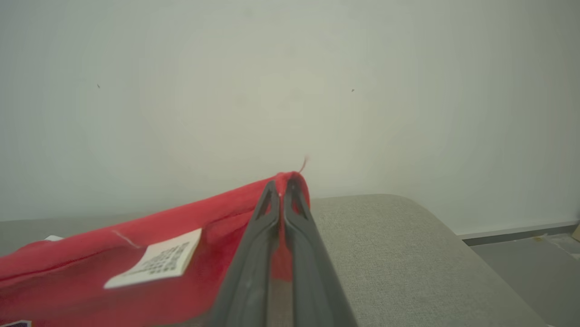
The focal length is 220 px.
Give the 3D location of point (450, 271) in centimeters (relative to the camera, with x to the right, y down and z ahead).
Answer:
(22.5, 12.8, 30.6)

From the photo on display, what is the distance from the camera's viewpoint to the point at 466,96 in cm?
54.2

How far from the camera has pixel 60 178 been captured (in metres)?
0.58

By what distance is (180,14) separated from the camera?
17.15 inches

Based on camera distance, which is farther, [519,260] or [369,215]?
[519,260]

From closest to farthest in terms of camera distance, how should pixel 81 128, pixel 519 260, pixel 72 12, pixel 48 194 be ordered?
pixel 72 12
pixel 81 128
pixel 48 194
pixel 519 260

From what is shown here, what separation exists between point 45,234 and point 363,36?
72.9cm

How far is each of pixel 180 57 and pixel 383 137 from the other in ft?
1.69

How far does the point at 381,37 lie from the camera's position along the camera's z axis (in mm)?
476

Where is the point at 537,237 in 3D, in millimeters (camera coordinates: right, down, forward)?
(929, 214, 788)

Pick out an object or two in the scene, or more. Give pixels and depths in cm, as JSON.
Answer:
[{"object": "grey floor", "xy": [534, 268], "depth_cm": 67.5}]

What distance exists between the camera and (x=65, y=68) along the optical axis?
46.7 cm

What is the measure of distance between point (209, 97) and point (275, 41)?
0.19 meters

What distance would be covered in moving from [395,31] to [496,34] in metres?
0.25

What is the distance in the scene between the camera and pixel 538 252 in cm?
72.5

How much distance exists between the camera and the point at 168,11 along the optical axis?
0.43 metres

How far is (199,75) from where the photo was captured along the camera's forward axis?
492mm

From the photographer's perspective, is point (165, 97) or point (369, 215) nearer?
point (369, 215)
